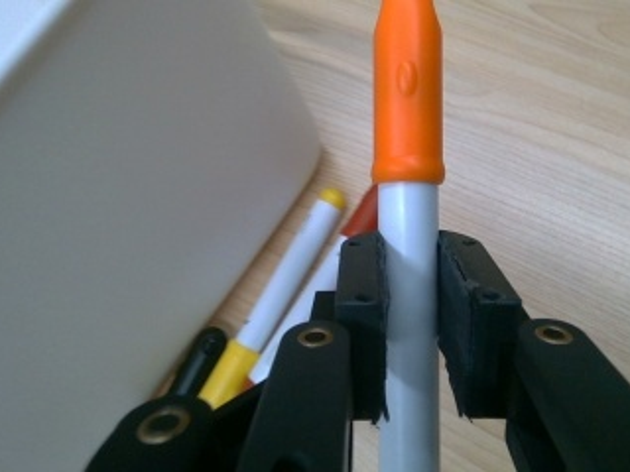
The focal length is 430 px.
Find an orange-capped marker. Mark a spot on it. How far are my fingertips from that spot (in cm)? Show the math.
Where the fingertips would meet: pixel (405, 268), depth ~ 11.2 cm
Orange-capped marker: pixel (408, 109), depth ~ 9.7 cm
Ahead = object depth - fingertip depth = 9.7 - 11.2 = -1.5 cm
Right of the fingertips ~ 0.0 cm
Down from the fingertips ~ -3.7 cm
Straight-line distance = sqrt(ahead**2 + right**2 + down**2) = sqrt((-1.5)**2 + 0.0**2 + (-3.7)**2) = 4.0 cm
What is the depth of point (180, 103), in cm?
13.5
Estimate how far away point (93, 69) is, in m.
0.108
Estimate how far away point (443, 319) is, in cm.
9.4
